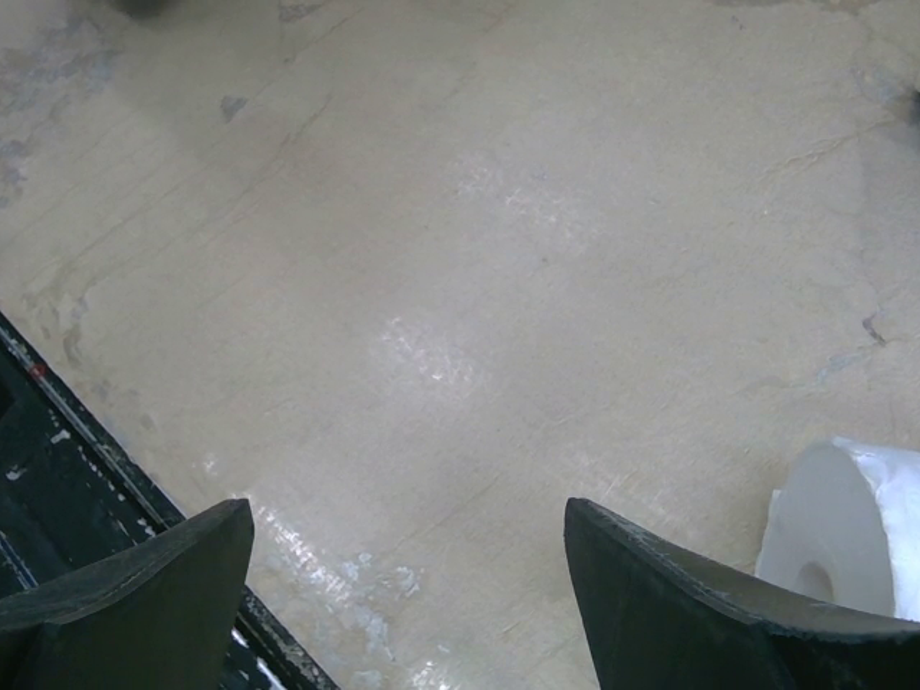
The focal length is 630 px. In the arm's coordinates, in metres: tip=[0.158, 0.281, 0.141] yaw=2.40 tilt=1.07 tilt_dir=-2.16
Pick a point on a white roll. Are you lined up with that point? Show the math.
White roll: pixel (887, 539)
Where the gripper would land if lowered straight down: (485, 529)
Gap right in the image ≈ 0.110 m
Gap up in the image ≈ -0.009 m
Image right, in the arm's axes = (cos(yaw), sin(yaw)) = (cos(2.40), sin(2.40)) = (-0.737, 0.675)
Image up, in the arm's axes = (-sin(yaw), cos(yaw)) = (-0.675, -0.737)
Move = gap right × image right + gap up × image up = 0.110 × (-0.737, 0.675) + (-0.009) × (-0.675, -0.737) = (-0.075, 0.081) m
Goal = tip + move = (0.158, 0.281) + (-0.075, 0.081) = (0.083, 0.362) m
Distance to move = √((-0.075)² + 0.081²) = 0.110 m
Lined up (within 0.02 m)? 0.110 ≥ 0.02, so no
